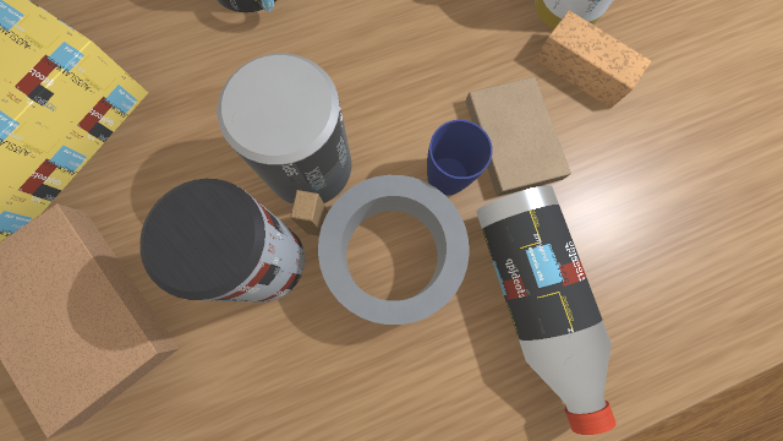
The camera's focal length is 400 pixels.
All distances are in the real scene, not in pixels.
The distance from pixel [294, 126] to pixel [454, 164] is 0.158 m.
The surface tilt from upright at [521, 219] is 70 deg.
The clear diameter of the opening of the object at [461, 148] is 0.043 m.
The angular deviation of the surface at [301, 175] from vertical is 0 deg.
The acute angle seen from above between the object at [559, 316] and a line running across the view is 74 deg.
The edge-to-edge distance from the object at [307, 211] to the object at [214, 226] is 0.007 m.
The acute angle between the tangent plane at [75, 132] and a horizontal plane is 90 deg.
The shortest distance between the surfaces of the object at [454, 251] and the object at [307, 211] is 0.004 m.
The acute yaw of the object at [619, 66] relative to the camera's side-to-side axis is 36 deg.
